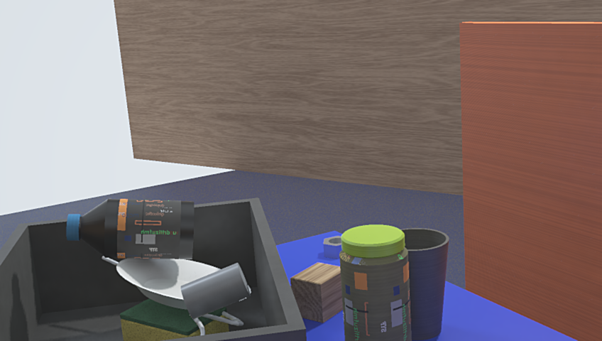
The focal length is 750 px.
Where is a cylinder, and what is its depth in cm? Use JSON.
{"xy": [215, 290], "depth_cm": 73.8}
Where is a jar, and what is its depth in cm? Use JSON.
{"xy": [375, 284], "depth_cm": 73.0}
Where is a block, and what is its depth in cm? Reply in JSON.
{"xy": [318, 292], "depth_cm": 86.7}
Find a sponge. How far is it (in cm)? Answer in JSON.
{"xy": [166, 322], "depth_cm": 80.5}
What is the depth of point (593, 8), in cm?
390.7
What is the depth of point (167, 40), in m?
5.829
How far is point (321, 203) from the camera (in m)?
4.662
